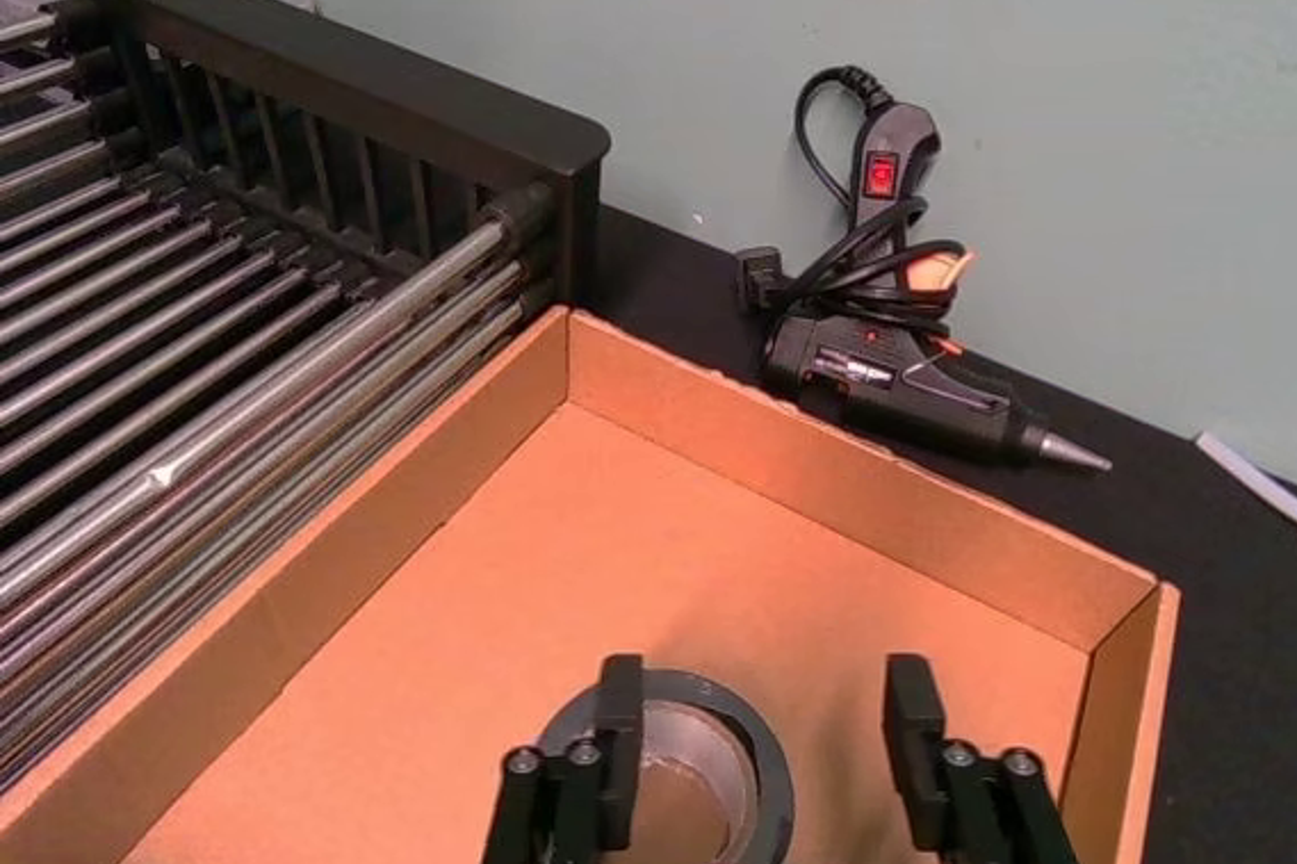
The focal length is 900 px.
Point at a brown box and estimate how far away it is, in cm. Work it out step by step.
Location: (286, 787)
Endpoints: (192, 631), (1172, 631)
Apparent size = 1172 - 192 = 980 px
Physical size: about 23.4 cm
Distance = focal length * physical size / apparent size = 900 * 23.4 / 980 = 21.5 cm
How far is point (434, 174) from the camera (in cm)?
29.6
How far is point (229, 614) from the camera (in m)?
0.199
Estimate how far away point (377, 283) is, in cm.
32.6
